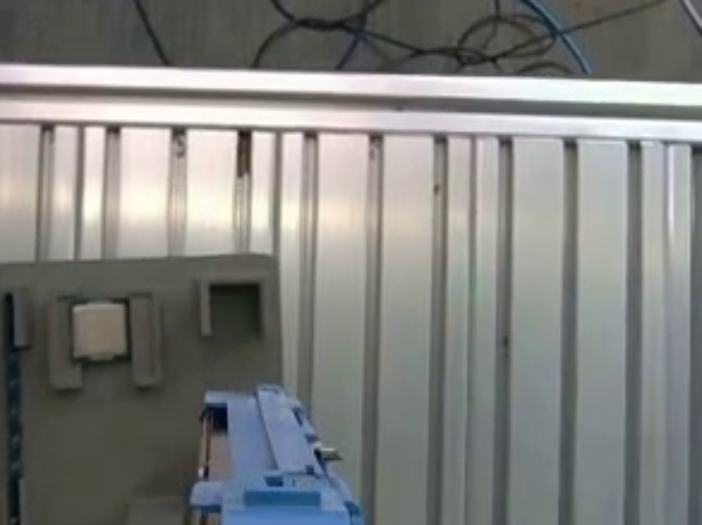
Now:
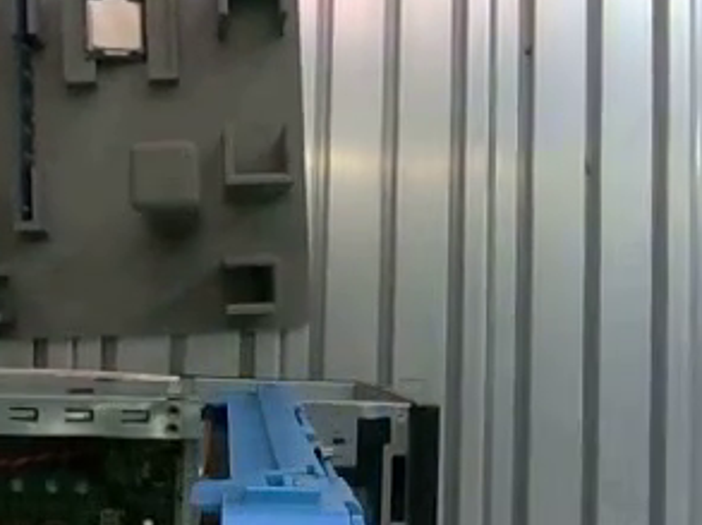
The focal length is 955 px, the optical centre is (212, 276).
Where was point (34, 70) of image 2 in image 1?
[21, 374]
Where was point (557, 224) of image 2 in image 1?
[531, 516]
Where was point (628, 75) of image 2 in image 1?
[602, 368]
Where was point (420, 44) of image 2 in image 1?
[399, 339]
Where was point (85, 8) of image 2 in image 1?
[71, 314]
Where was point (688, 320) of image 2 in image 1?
out of view
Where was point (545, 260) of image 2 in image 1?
out of view
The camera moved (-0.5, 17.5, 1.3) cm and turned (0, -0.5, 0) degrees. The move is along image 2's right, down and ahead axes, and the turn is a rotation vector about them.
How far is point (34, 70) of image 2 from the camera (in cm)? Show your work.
In image 1: (21, 374)
Lens distortion: small
Without the rotation = (21, 374) rotated by (0, 0.5, 0) degrees = (30, 374)
Disparity in y = 374 − 70 = 304 px
Pixels from centre = 374 − 276 = 98 px
Depth = (focal length × move down − pixels from centre × move ahead) ÷ disparity = (955 × 17.5 − 98 × 1.3) ÷ 304 = (16712.5 − 127.4) ÷ 304 = 16585.1 ÷ 304 = 54.6 cm
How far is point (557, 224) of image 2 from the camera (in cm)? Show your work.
In image 1: (531, 516)
Lens distortion: small
Without the rotation = (531, 516) rotated by (0, 0.5, 0) degrees = (540, 517)
Disparity in y = 517 − 224 = 293 px
Pixels from centre = 517 − 276 = 241 px
Depth = (focal length × move down − pixels from centre × move ahead) ÷ disparity = (955 × 17.5 − 241 × 1.3) ÷ 293 = (16712.5 − 313.3) ÷ 293 = 16399.2 ÷ 293 = 56.0 cm
